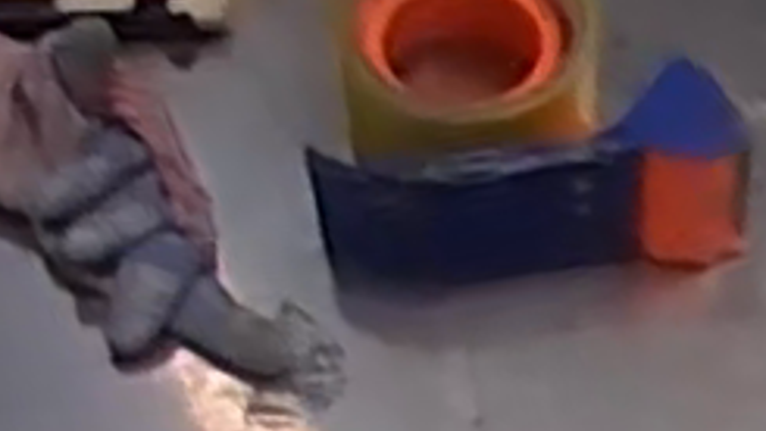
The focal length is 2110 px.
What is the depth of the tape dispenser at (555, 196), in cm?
69.1
